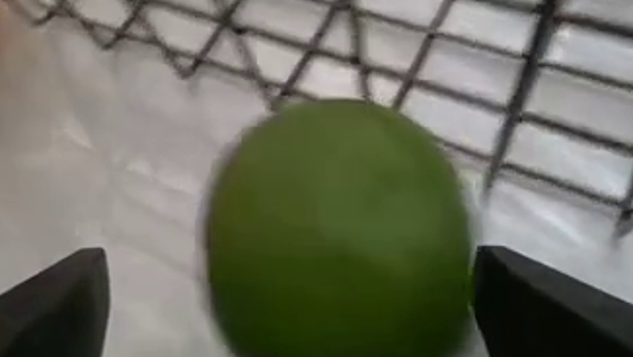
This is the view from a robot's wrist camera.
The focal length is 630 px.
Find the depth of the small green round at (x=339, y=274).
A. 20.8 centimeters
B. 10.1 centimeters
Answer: B
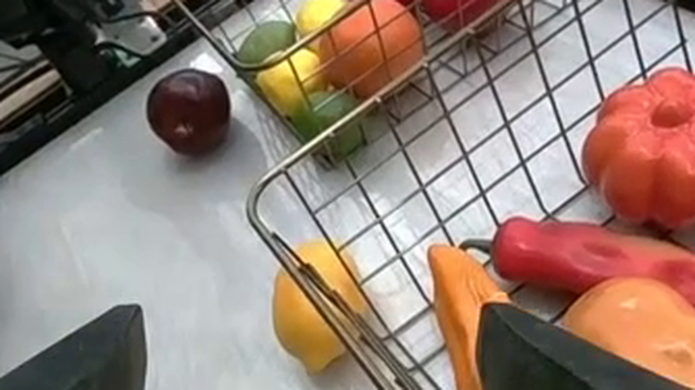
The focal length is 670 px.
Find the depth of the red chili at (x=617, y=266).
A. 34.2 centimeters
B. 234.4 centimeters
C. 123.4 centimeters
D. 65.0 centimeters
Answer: A
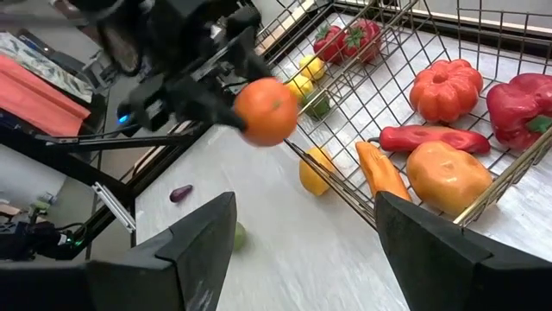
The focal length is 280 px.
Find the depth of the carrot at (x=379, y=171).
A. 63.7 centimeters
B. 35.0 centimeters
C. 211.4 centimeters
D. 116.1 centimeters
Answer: B
